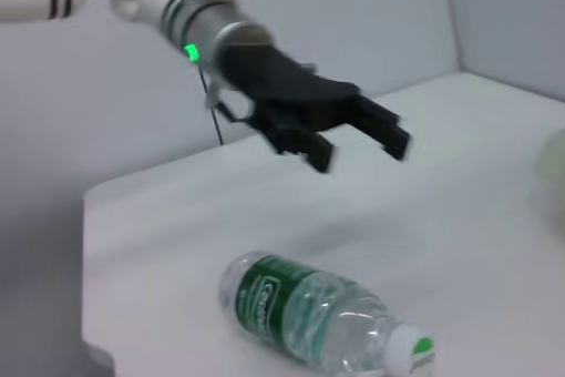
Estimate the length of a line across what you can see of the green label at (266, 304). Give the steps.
Physical size: about 5.4 cm
Edges: (255, 333), (285, 260)
Size in pixels = sqrt((285 - 255)^2 + (333 - 260)^2) = 79 px
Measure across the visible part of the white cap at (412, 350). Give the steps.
Physical size: about 2.9 cm
Edges: (386, 350), (433, 350)
Size in pixels = 433 - 386 = 47 px
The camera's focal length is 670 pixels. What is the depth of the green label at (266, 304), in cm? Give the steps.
Depth = focal length * physical size / size in pixels = 670 * 5.4 / 79 = 45.8 cm
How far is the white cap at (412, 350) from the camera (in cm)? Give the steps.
Depth = focal length * physical size / size in pixels = 670 * 2.9 / 47 = 41.3 cm
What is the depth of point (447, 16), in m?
1.068
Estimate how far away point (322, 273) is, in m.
0.469
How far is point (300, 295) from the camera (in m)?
0.451
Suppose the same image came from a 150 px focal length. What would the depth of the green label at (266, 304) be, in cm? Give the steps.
Depth = focal length * physical size / size in pixels = 150 * 5.4 / 79 = 10.3 cm
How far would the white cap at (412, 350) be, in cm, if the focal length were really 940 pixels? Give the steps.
Depth = focal length * physical size / size in pixels = 940 * 2.9 / 47 = 58.0 cm
